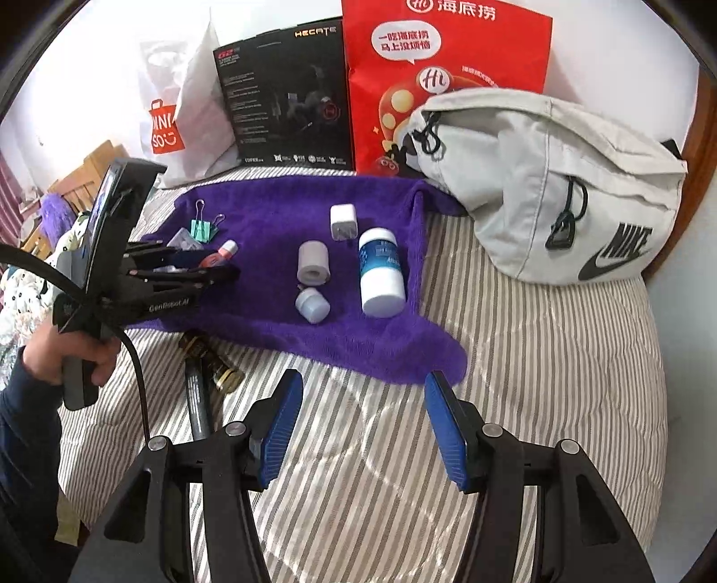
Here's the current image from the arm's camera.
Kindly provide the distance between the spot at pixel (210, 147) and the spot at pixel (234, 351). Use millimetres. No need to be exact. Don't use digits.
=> Three hundred sixty-six millimetres.
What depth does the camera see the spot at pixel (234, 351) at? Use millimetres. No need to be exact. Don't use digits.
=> Two hundred twenty-nine millimetres.
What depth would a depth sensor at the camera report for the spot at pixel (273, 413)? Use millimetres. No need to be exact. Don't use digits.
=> Eighty-three millimetres.
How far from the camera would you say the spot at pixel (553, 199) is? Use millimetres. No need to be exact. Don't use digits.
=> One hundred seventy-two millimetres.
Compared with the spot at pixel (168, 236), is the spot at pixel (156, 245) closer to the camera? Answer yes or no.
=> Yes.
